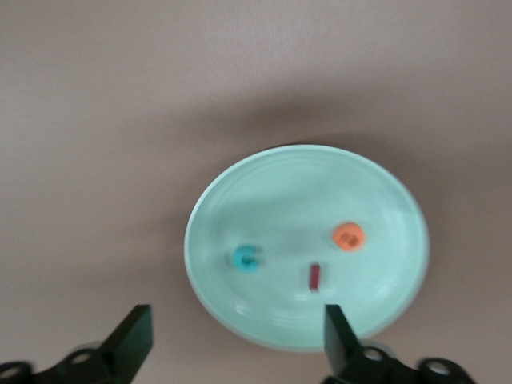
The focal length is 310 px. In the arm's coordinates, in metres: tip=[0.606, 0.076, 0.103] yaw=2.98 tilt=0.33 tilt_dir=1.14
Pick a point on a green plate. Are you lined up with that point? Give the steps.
Green plate: at (267, 216)
Going straight down, the gripper lands at: (257, 217)
Error right in the picture ≈ 0.009 m
Error up in the picture ≈ 0.001 m
Picture right, in the arm's axes = (cos(yaw), sin(yaw)) = (cos(2.98), sin(2.98)) = (-0.987, 0.161)
Picture up, in the arm's axes = (-sin(yaw), cos(yaw)) = (-0.161, -0.987)
Move = error right · picture right + error up · picture up = 0.009 · (-0.987, 0.161) + 0.001 · (-0.161, -0.987) = (-0.009, 0.000) m
Target = tip + move = (0.606, 0.076) + (-0.009, 0.000) = (0.597, 0.076) m
Length of the move = √((-0.009)² + 0.000²) = 0.009 m
Lined up (within 0.02 m)? 0.009 < 0.02, so yes
